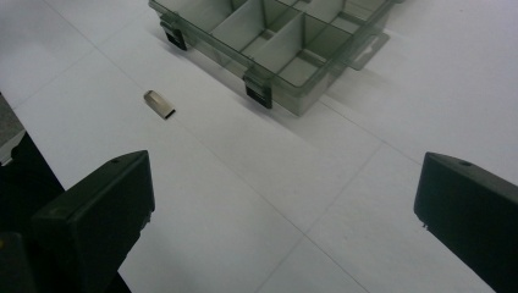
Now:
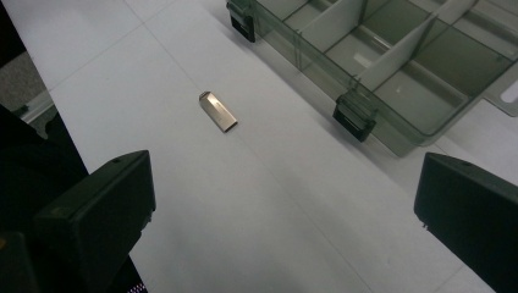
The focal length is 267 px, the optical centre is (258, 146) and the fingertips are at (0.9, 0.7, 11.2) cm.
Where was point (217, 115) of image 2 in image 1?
[158, 106]
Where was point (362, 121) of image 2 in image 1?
[260, 88]
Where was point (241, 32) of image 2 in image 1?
[175, 44]
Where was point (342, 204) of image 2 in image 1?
[259, 157]
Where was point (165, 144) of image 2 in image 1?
[117, 137]
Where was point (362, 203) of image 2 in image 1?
[274, 154]
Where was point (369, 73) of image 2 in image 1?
[261, 54]
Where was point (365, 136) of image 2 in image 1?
[270, 103]
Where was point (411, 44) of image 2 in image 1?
[294, 35]
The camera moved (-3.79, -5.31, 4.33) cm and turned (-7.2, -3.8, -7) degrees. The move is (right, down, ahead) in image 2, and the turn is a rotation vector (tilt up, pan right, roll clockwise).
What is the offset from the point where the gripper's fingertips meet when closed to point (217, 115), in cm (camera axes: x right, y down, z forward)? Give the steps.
Match in image 1: (158, 106)
Lens distortion: small
Corrected for the turn = (158, 106) rotated by (7.2, 3.8, 7) degrees = (183, 61)
Shift in y = 61 - 115 = -54 px
Pixels from centre = 61 - 146 = -85 px
Depth = (focal length * move down - pixels from centre * move ahead) / shift = (267 * (-5.31) - (-85) * 4.33) / (-54) = (-1417.77 - (-368.05)) / (-54) = -1049.72 / (-54) = 19.4 cm
Right of the camera = (x - centre x) * depth / focal length = (217 - 258) * 19.4 / 267 = -3.0 cm
Down from the camera = (y - centre y) * depth / focal length = (115 - 146) * 19.4 / 267 = -2.3 cm
From the fingertips = (right, down, depth) - fingertips = (-3.0, -2.3, 19.4) - (0.9, 0.7, 11.2) = (-3.9, -3.0, 8.2) cm
If I closed now, would that point be between the fingertips? no
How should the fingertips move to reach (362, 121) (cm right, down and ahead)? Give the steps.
Match in image 1: (260, 88)
Lens distortion: small
Corrected for the turn = (260, 88) rotated by (7.2, 3.8, 7) degrees = (288, 53)
Shift in x = 288 - 362 = -74 px
Pixels from centre = 288 - 258 = 30 px
Depth = (focal length * move right - pixels from centre * move ahead) / shift = (267 * (-3.79) - 30 * 4.33) / (-74) = (-1011.93 - 129.9) / (-74) = -1141.83 / (-74) = 15.4 cm
Right of the camera = (x - centre x) * depth / focal length = (362 - 258) * 15.4 / 267 = 6.0 cm
Down from the camera = (y - centre y) * depth / focal length = (121 - 146) * 15.4 / 267 = -1.4 cm
From the fingertips = (right, down, depth) - fingertips = (6.0, -1.4, 15.4) - (0.9, 0.7, 11.2) = (5.1, -2.1, 4.2) cm
If I closed now, would that point be between the fingertips? no
